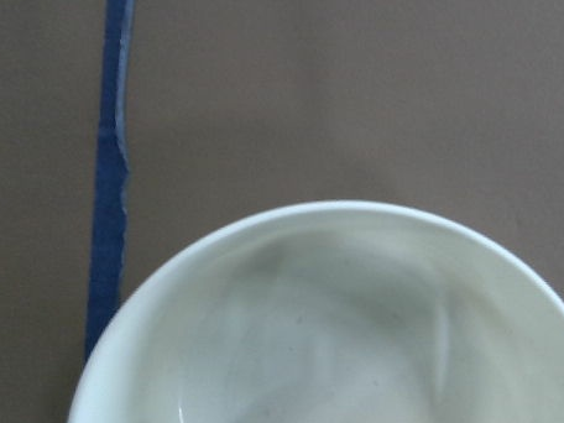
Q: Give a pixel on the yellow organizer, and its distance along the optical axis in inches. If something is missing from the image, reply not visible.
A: not visible
Q: Where in the image can you see a bowl? If something is missing from the image, reply not visible.
A: column 334, row 213
Q: Camera distance of the spot at column 256, row 364?
A: roughly 6.7 in
